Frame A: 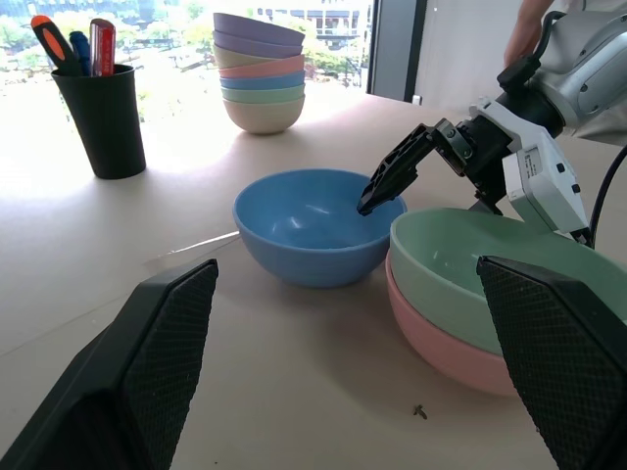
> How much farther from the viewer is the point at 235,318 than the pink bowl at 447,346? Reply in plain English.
The depth of the point at 235,318 exceeds that of the pink bowl at 447,346 by 3.1 inches.
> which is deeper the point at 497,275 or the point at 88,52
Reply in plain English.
Checking the point at 497,275 against the point at 88,52, the farther from the camera turns out to be the point at 88,52.
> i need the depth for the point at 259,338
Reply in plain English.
Along the camera's viewing axis, the point at 259,338 is 9.9 inches out.
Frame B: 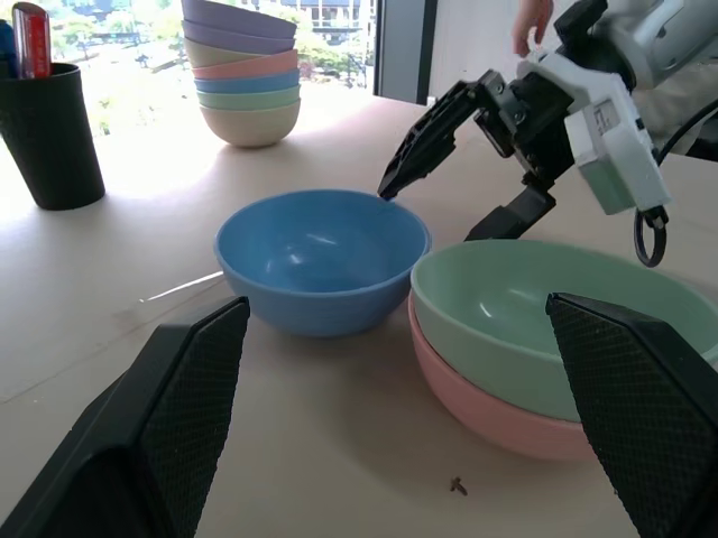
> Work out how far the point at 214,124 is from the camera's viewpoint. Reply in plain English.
The depth at the point at 214,124 is 21.5 inches.
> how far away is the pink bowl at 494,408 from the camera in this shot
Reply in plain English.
From where the picture was taken, the pink bowl at 494,408 is about 7.0 inches away.
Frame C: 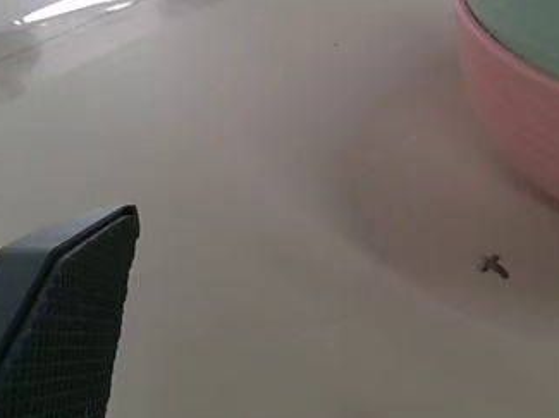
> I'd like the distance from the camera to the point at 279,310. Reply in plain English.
In camera coordinates, the point at 279,310 has a depth of 6.9 inches.
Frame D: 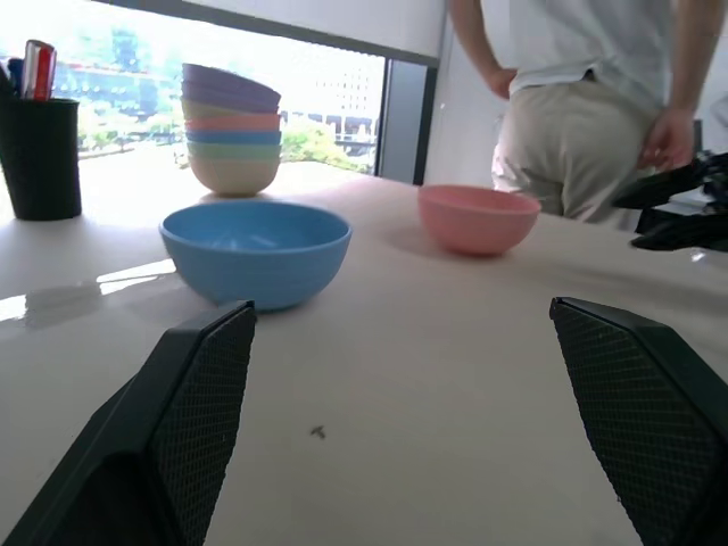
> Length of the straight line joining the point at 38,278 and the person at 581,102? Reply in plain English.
A straight line from the point at 38,278 to the person at 581,102 would be 38.0 inches long.
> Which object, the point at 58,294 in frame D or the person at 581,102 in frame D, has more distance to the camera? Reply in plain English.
Of the point at 58,294 in frame D and the person at 581,102 in frame D, the more remote from the camera is the person at 581,102 in frame D.
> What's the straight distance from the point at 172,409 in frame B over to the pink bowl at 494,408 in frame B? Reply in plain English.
A string stretched from the point at 172,409 in frame B to the pink bowl at 494,408 in frame B would measure 5.7 inches.
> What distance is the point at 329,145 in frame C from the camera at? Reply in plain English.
Looking through the camera, the point at 329,145 in frame C is about 8.9 inches away.
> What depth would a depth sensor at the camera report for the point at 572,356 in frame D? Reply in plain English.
The point at 572,356 in frame D is at a depth of 3.7 inches.
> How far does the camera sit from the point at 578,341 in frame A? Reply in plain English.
The depth at the point at 578,341 in frame A is 2.6 inches.
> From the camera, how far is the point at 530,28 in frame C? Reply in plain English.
In camera coordinates, the point at 530,28 in frame C has a depth of 5.9 inches.
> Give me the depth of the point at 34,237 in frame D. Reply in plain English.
The camera is separated from the point at 34,237 in frame D by 17.2 inches.
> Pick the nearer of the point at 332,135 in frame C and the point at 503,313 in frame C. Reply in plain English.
Weighing the point at 332,135 in frame C against the point at 503,313 in frame C for camera distance, the nearer is the point at 503,313 in frame C.
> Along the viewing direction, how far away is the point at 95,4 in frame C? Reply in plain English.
The range from the camera to the point at 95,4 in frame C is 12.8 inches.
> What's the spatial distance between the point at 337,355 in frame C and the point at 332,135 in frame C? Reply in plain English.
As the crow flies, the point at 337,355 in frame C to the point at 332,135 in frame C is 3.5 inches.
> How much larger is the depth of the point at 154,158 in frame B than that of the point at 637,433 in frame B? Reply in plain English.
Relative to the point at 637,433 in frame B, the point at 154,158 in frame B is further back by 18.6 inches.
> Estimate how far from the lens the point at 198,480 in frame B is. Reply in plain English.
Looking through the camera, the point at 198,480 in frame B is about 2.9 inches away.
